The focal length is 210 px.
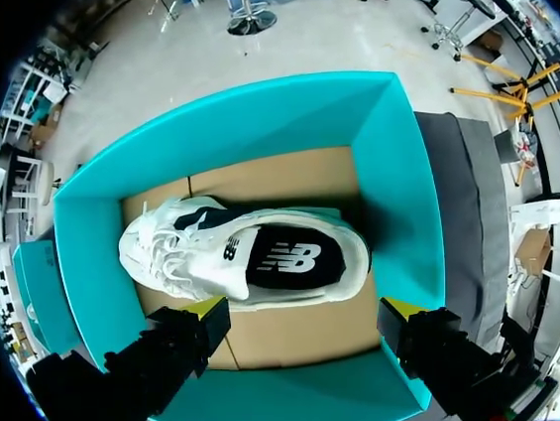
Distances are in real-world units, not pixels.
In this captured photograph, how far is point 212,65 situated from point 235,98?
1416mm

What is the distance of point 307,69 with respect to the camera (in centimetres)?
103.8

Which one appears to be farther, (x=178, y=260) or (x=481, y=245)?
(x=481, y=245)

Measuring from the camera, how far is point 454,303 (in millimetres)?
219

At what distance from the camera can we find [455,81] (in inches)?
36.73

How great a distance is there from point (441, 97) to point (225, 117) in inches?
61.13

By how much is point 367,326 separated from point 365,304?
34mm

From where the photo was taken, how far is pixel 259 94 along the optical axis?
118mm

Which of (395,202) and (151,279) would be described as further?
(151,279)

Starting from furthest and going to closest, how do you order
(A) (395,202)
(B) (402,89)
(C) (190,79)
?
(C) (190,79)
(A) (395,202)
(B) (402,89)

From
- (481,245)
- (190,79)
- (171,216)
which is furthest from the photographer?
(190,79)

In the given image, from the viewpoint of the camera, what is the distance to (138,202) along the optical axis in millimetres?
262

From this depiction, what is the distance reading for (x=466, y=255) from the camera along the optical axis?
221mm

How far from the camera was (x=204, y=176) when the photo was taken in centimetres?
25.2

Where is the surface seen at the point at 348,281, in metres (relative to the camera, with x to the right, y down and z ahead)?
(0.045, 0.048, 0.129)

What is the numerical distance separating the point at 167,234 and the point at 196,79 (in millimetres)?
1375

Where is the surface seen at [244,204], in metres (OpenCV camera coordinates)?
(-0.043, -0.008, 0.246)

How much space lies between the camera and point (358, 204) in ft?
0.773

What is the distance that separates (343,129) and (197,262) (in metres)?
0.181

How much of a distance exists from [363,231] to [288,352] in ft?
0.624

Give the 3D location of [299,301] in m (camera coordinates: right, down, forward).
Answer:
(0.014, 0.069, 0.147)

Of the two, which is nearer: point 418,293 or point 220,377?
point 418,293

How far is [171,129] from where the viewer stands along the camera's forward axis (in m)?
0.131
